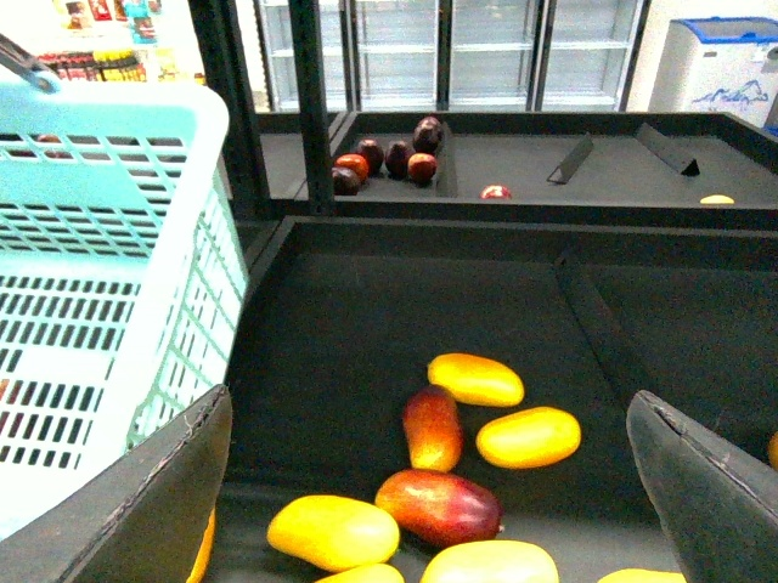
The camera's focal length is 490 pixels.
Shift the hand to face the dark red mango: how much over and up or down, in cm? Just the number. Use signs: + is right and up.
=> [3.8, -33.1]
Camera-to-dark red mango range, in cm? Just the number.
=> 45.6
